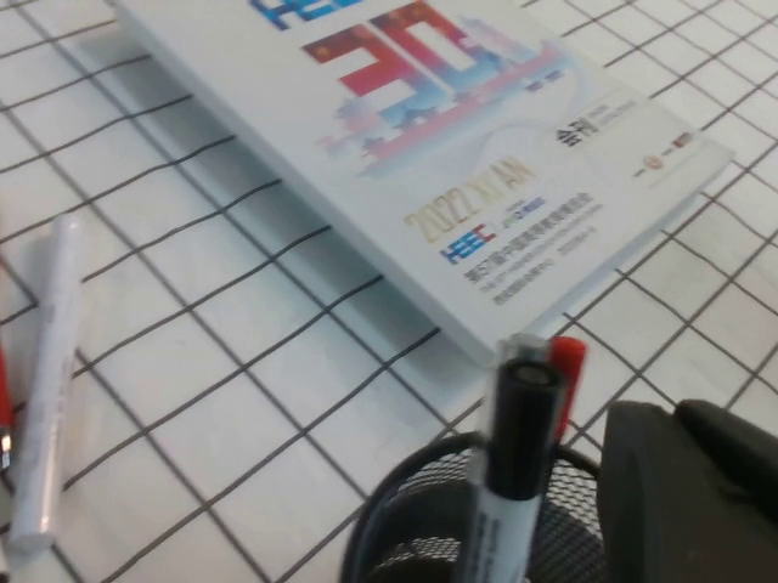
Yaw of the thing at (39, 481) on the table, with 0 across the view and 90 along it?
81 deg
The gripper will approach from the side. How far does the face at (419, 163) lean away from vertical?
89 deg
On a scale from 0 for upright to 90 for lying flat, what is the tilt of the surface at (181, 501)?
90 deg
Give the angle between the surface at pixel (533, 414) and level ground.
70 deg
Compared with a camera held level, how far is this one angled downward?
51 deg
